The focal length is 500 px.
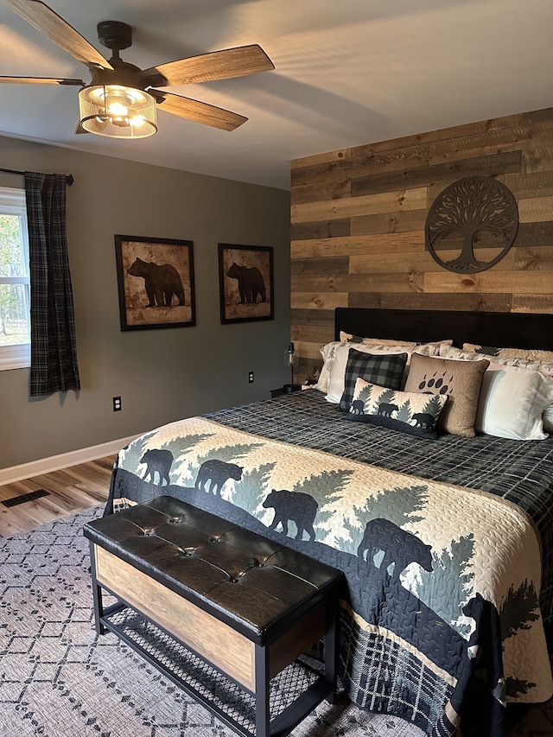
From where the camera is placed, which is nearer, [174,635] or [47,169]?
[174,635]

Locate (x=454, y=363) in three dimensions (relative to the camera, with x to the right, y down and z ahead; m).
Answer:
(0.93, -0.03, 2.62)

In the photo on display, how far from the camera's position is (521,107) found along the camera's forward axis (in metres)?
2.93

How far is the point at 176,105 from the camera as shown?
90.1 inches

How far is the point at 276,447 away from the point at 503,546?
3.40ft

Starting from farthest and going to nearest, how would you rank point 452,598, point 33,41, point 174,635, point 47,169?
1. point 47,169
2. point 33,41
3. point 174,635
4. point 452,598

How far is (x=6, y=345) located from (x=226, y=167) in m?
2.38

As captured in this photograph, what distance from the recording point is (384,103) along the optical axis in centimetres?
285

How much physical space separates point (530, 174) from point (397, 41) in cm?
141

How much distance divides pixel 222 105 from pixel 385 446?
2.14 meters

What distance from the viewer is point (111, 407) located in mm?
4316

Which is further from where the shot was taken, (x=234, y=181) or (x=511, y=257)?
(x=234, y=181)

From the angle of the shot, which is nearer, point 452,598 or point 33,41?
point 452,598

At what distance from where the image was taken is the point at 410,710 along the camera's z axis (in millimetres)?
1594

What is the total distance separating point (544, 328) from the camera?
119 inches

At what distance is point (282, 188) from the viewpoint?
5582 mm

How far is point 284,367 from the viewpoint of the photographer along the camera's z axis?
5992 mm

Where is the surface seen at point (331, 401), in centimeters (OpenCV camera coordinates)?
(35, 21, 320)

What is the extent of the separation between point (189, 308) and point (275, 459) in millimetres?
2942

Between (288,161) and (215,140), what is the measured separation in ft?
2.77

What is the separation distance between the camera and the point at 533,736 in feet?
5.30

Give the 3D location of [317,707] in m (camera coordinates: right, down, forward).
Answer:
(0.14, 1.19, 1.76)

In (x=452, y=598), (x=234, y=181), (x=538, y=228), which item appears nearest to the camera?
(x=452, y=598)
